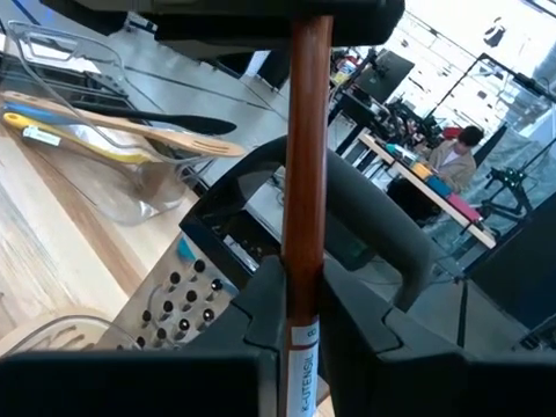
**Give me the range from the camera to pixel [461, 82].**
It's roughly 400.8 centimetres from the lens.

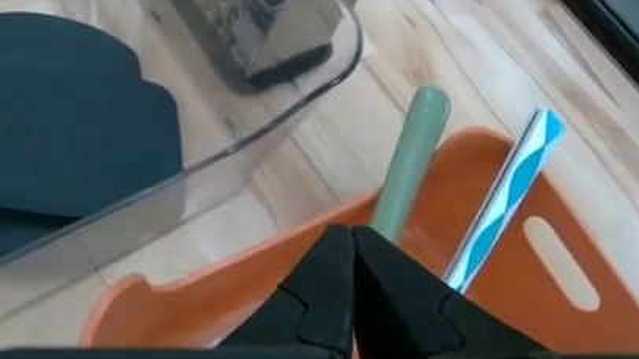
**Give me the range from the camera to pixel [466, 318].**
It's roughly 6.6 centimetres from the lens.

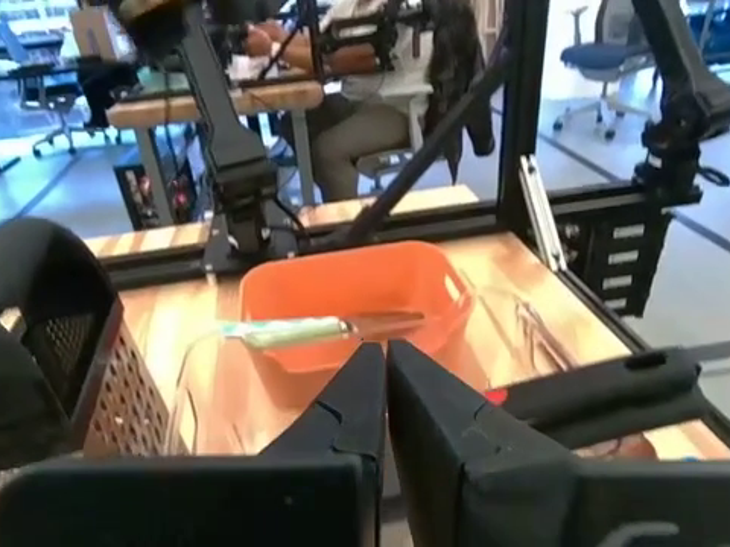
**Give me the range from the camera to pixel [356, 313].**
It's roughly 53.4 centimetres from the lens.

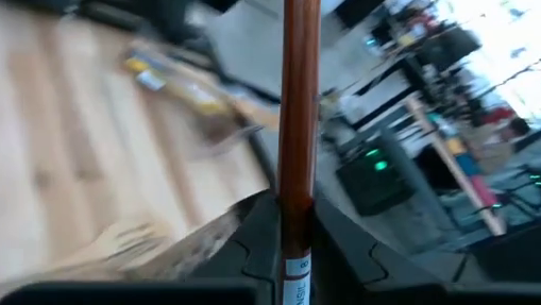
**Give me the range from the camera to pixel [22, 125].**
It's roughly 38.0 centimetres from the lens.

